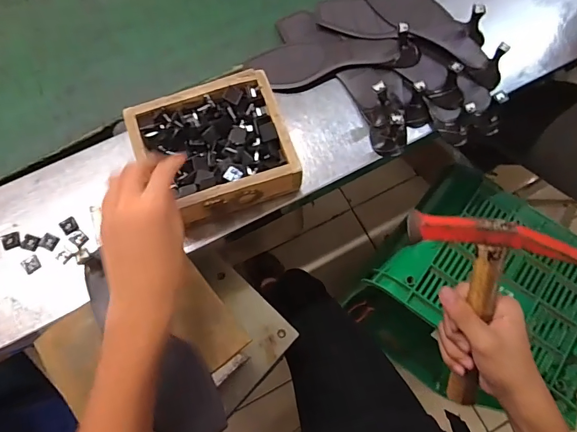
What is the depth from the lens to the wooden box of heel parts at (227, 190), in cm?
50.6
